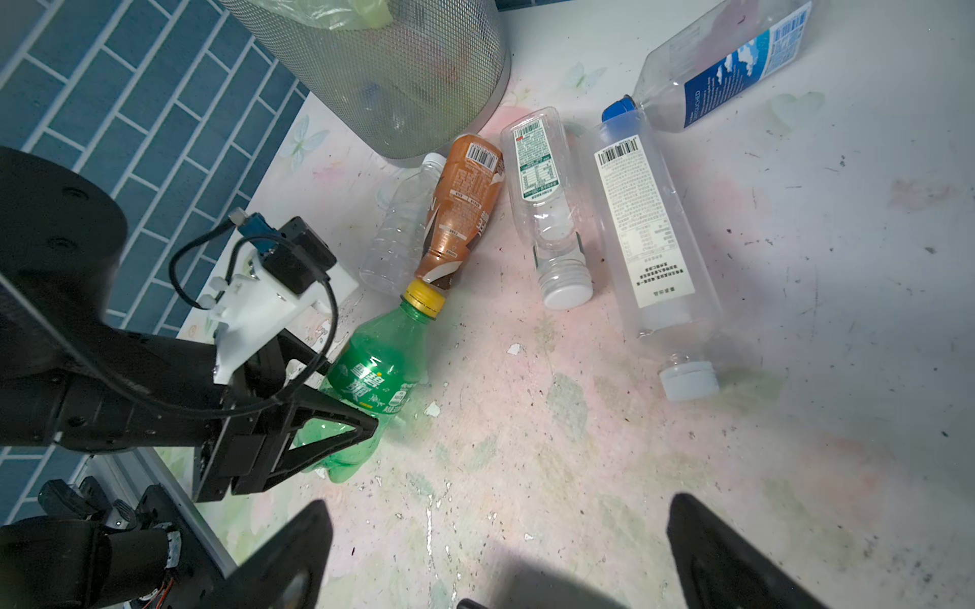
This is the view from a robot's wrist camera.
The brown bottle seen at (x=472, y=180) has a depth from the camera of 31.7 cm.
In this image, the depth of the blue cap seen at (x=621, y=106) is roughly 29.1 cm.
The depth at the frosted bottle seen at (x=661, y=282) is 21.6 cm.
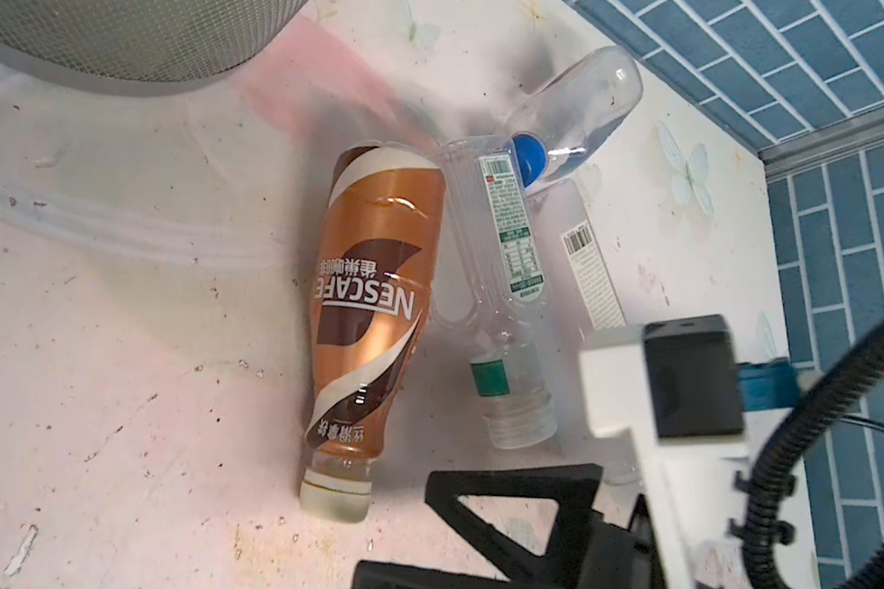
The brown bottle has a depth from the camera of 26.9 cm.
In this image, the depth of the green-and-white label seen at (x=523, y=274) is roughly 32.6 cm.
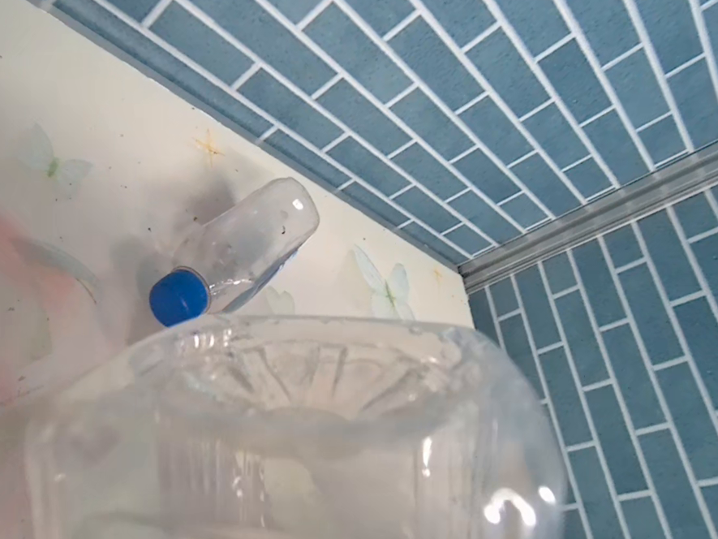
The blue-capped bottle has a depth from the camera of 35.0 cm.
